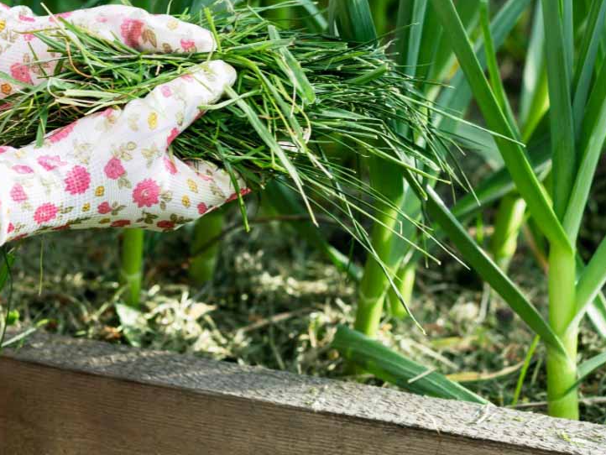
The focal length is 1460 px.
**Question:** Is the surface at [35, 285] farther from the camera than the surface at [581, 160], or is it the other way around?
**Answer:** surface at [35, 285]

**Question:** Depth of the thick green stem at [566, 332] from the viewer, in mm?
**Answer:** 1083

**Question:** Camera-to-floral pattern glove at [24, 54] range, in mm?
**Answer:** 1014

**Question:** What distance is there between the thick green stem at [566, 332] and the floral pattern glove at [24, 54], in mm?
**Answer:** 440

